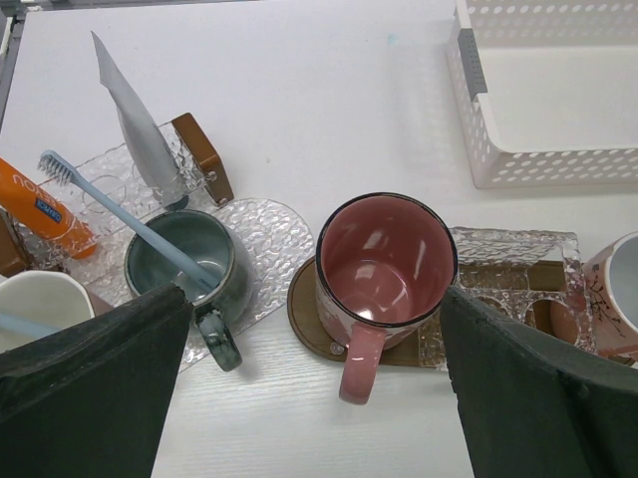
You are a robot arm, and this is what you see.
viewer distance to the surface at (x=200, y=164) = 36.4 centimeters
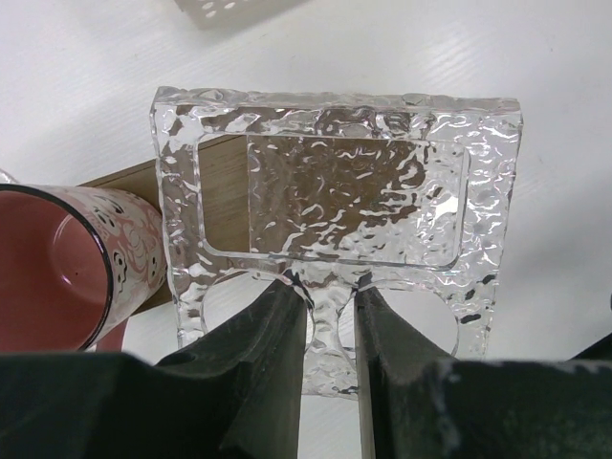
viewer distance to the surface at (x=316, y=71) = 33.4 centimeters
